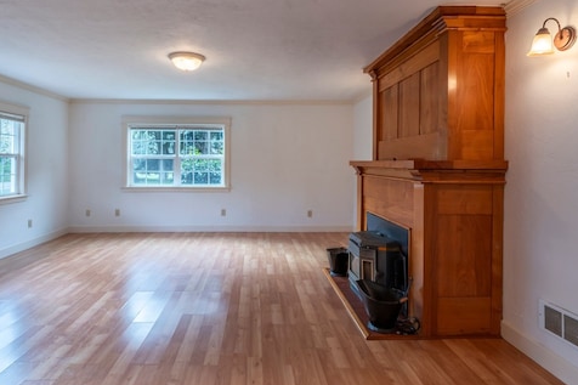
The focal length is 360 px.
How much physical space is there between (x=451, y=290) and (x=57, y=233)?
5920 mm

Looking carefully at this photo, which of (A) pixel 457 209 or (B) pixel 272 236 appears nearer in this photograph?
(A) pixel 457 209

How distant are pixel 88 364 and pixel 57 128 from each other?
190 inches

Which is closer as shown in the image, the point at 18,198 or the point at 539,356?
the point at 539,356

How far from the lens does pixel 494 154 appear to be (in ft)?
8.76

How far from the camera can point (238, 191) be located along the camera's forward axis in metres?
6.44

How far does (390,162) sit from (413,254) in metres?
0.77

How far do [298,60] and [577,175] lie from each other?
8.33 feet

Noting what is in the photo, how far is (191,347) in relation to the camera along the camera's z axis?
2484 millimetres

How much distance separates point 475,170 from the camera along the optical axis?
8.66 feet

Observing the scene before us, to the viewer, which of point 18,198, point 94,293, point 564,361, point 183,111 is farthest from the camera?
point 183,111

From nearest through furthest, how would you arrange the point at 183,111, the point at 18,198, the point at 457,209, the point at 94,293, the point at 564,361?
1. the point at 564,361
2. the point at 457,209
3. the point at 94,293
4. the point at 18,198
5. the point at 183,111

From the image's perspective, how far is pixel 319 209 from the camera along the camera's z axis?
6.55 metres

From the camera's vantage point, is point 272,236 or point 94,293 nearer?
point 94,293

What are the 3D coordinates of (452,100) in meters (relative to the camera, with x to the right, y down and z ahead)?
(1.14, -0.66, 2.58)

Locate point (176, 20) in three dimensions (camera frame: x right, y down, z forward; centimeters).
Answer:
(-86, -131, 259)

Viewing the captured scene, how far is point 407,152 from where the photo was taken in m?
3.26

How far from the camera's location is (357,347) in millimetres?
2594

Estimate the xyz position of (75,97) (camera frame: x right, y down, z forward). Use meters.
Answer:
(-3.65, -1.62, 5.80)

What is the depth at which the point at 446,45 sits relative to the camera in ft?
8.47

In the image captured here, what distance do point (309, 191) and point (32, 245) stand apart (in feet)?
14.6

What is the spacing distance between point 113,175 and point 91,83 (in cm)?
194

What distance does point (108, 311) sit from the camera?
9.87ft
